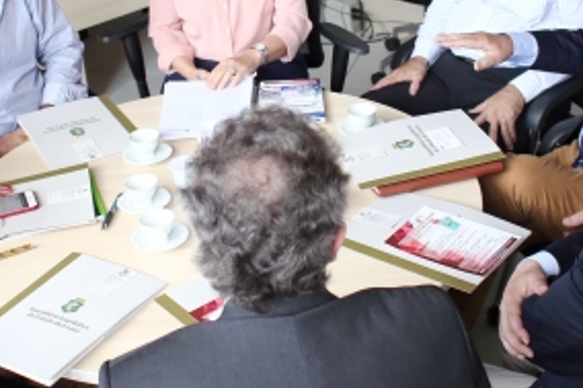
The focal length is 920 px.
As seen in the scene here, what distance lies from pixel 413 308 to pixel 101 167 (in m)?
1.24

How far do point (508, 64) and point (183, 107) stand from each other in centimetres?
96

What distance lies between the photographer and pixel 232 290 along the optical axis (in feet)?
3.80

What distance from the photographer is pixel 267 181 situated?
3.85 feet

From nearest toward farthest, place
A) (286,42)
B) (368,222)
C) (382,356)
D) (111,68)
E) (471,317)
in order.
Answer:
1. (382,356)
2. (368,222)
3. (471,317)
4. (286,42)
5. (111,68)

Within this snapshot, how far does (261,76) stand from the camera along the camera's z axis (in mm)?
2945

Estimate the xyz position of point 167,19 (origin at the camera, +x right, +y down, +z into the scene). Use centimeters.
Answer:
(-40, -56, 292)

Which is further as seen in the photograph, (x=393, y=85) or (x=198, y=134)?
(x=393, y=85)

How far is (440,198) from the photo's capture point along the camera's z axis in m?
2.04

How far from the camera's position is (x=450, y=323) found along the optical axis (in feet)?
3.91

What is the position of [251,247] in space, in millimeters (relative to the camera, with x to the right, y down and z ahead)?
(-50, 66, 1146)

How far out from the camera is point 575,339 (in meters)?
1.55

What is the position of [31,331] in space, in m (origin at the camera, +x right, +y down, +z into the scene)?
(-0.48, 0.25, 1.68)

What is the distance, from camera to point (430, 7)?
322 centimetres

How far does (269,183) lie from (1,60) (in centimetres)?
172

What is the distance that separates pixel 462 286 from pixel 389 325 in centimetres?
60

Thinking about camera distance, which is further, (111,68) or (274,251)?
(111,68)

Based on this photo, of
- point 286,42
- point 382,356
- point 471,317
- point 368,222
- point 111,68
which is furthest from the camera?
point 111,68

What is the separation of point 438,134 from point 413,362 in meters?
1.15

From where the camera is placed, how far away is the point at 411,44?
320 cm

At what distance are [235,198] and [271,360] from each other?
0.21 meters

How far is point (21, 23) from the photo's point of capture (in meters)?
2.66
